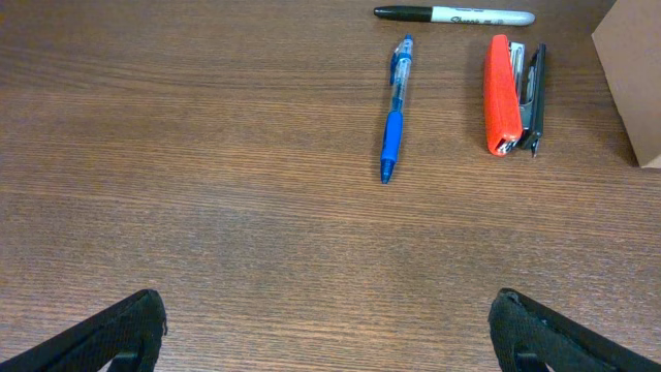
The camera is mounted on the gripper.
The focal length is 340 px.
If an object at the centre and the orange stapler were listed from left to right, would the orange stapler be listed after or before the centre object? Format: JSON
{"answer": "after"}

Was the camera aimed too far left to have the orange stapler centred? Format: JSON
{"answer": "yes"}

